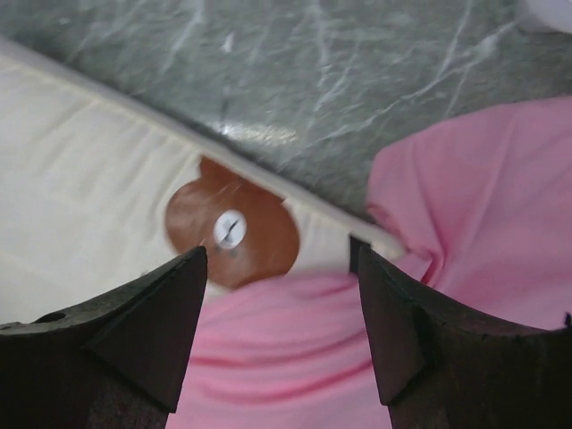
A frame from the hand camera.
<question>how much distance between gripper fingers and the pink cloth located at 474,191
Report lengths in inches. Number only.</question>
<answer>7.1</answer>
